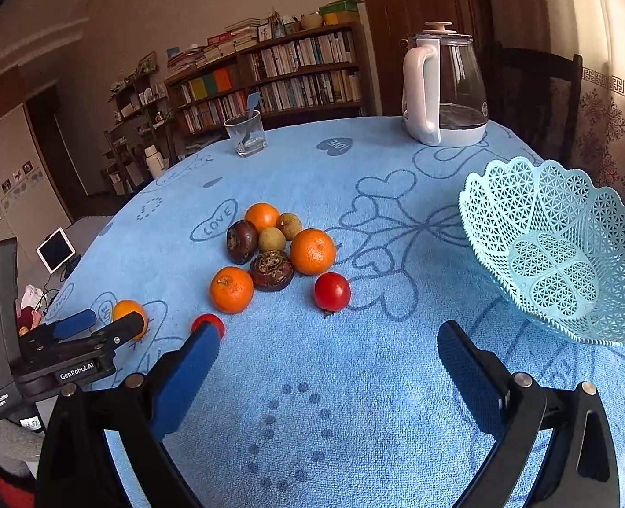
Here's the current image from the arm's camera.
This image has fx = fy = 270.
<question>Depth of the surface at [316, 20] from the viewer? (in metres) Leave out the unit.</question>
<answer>1.164</answer>
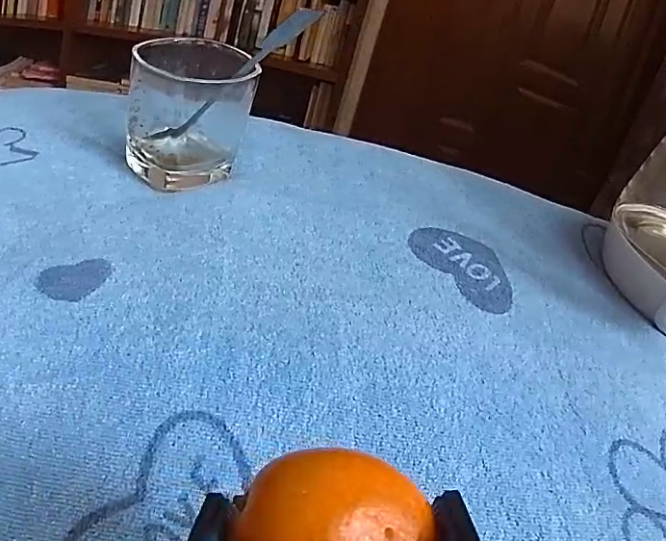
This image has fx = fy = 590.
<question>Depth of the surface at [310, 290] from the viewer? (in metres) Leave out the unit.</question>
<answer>0.283</answer>
